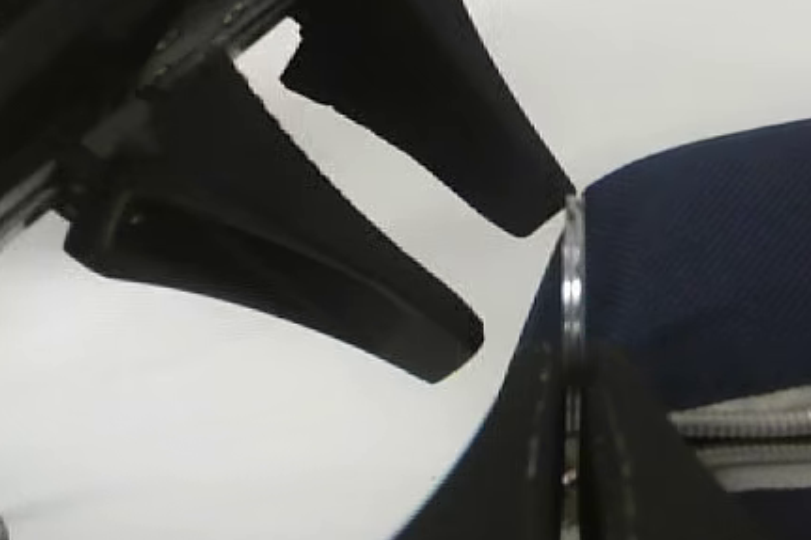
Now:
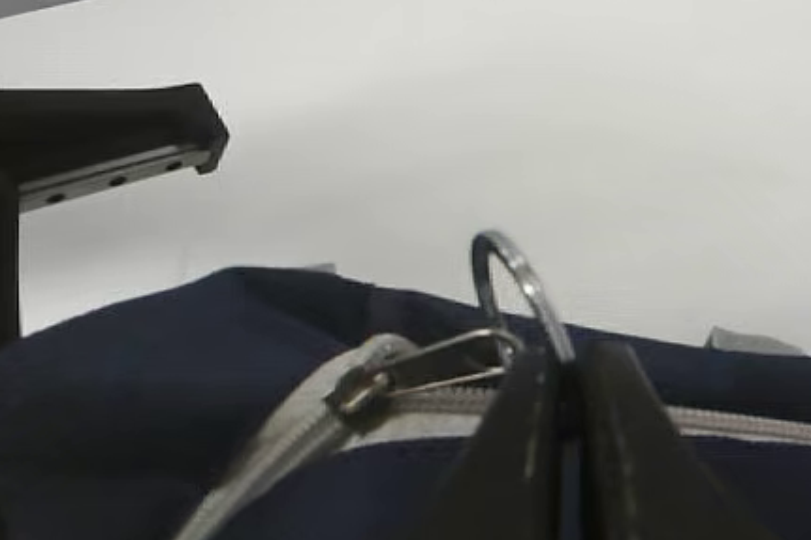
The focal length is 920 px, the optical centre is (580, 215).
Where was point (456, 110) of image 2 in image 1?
[599, 57]
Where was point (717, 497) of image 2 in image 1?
on the gripper
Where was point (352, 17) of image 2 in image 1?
out of view
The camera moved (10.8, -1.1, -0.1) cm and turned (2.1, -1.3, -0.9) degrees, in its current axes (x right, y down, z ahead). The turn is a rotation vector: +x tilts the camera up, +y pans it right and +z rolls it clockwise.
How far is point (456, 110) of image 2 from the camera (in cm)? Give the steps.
In image 1: (599, 57)
Lens distortion: small
Without the rotation = (599, 57) rotated by (-2.1, 1.3, 0.9) degrees = (622, 92)
Parallax in x = 622 - 456 = 166 px
Pixels from centre = 622 - 580 = 42 px
Depth = (focal length * move right - pixels from centre * move ahead) / parallax = (920 * 10.8 - 42 * (-0.1)) / 166 = (9936 - (-4.2)) / 166 = 9940.2 / 166 = 59.9 cm
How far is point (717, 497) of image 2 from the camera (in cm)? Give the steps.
In image 1: it moves with the camera, so can't triangulate
Estimated depth ~ 8.2 cm
